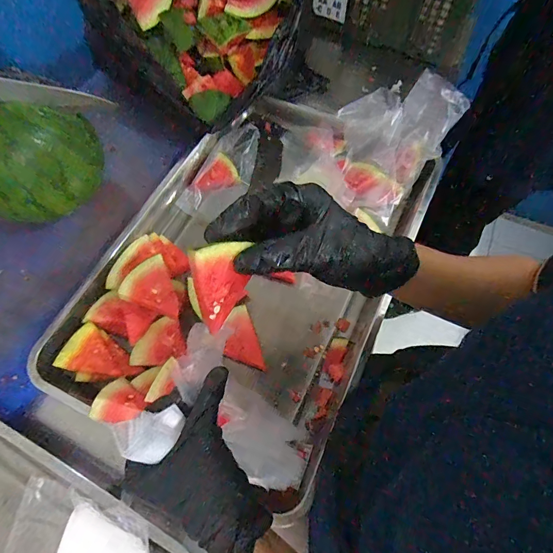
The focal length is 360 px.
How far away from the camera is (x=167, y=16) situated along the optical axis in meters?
0.582

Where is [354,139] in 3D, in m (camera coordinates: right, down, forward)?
(0.133, -0.234, 0.614)

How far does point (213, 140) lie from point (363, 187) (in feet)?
0.858

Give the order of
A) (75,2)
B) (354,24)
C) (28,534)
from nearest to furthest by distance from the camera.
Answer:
(28,534), (75,2), (354,24)

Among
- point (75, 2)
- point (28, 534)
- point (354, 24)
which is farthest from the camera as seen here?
point (354, 24)

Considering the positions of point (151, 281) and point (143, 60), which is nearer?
point (151, 281)

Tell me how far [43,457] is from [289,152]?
0.553 meters

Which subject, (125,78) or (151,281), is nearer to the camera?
(151,281)

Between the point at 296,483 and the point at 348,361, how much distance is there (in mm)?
166

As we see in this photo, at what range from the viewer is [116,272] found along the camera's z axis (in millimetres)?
499

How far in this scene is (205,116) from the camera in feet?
1.951

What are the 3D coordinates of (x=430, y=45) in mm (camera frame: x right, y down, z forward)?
(311, -465, 727)

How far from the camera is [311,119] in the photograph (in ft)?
2.060

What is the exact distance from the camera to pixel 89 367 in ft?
1.514

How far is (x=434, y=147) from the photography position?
1.836ft

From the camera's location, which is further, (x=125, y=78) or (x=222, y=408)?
(x=125, y=78)

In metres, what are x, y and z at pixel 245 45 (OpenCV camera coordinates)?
(-0.051, -0.377, 0.589)

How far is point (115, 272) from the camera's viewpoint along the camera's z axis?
499 mm

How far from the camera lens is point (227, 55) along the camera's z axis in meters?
0.592

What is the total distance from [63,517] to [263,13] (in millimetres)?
746

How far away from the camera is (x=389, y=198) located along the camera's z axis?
23.00 inches

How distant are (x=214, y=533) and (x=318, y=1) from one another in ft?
2.945

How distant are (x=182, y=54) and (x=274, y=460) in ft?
2.054
